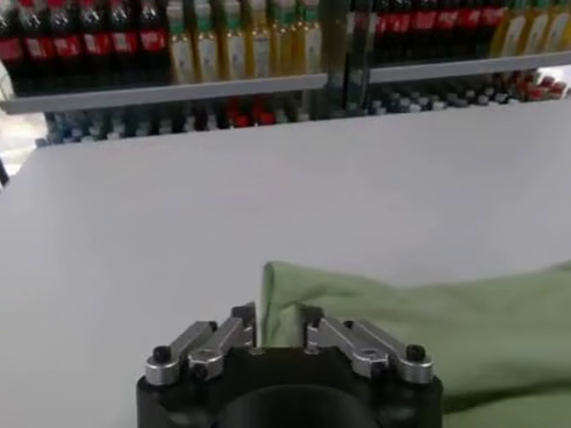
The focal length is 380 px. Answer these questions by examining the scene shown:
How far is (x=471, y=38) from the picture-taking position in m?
1.182

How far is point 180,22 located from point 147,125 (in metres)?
0.338

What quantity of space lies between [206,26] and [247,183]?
0.715 metres

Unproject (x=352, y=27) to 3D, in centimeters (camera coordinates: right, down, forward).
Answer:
(16.5, -46.1, 97.0)

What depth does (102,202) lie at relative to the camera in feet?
1.326

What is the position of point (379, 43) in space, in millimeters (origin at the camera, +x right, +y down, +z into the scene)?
(265, -483, 1121)

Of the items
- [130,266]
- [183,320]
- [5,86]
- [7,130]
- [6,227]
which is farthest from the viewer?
[7,130]

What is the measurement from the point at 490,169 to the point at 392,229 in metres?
0.188

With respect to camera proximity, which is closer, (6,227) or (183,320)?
(183,320)

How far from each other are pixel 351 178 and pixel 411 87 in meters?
1.078

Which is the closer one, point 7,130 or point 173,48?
point 173,48

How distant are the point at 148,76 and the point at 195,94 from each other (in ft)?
0.443

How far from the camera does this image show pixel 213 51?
1.002 metres

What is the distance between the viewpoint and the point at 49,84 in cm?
94.8

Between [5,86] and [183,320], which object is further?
[5,86]

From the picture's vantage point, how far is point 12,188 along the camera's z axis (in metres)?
0.425

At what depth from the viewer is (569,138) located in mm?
551

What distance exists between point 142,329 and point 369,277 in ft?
0.598

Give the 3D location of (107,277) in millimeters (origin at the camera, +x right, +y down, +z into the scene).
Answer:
(-151, 54, 311)

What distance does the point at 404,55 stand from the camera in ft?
3.813

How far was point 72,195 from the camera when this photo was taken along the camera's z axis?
1.367 feet

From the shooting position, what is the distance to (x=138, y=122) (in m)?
1.176

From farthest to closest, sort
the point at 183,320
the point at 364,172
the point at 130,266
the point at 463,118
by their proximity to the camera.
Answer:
the point at 463,118 > the point at 364,172 > the point at 130,266 > the point at 183,320
